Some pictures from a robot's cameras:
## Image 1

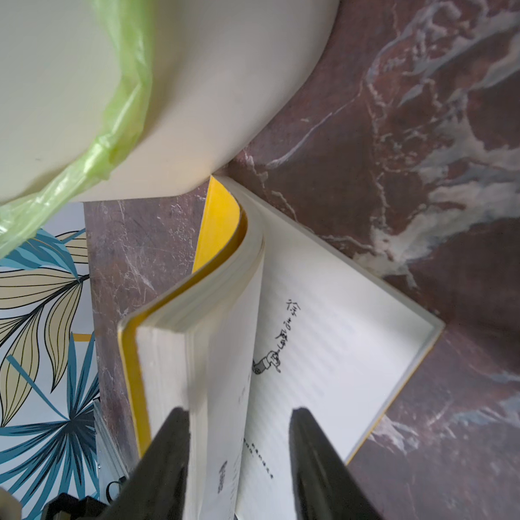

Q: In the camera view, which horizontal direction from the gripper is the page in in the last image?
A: right
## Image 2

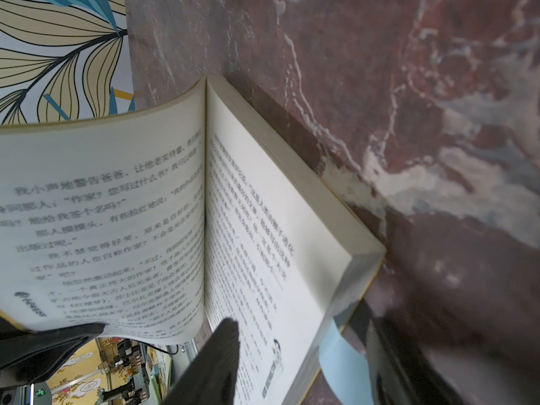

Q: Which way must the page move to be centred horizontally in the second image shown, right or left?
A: right
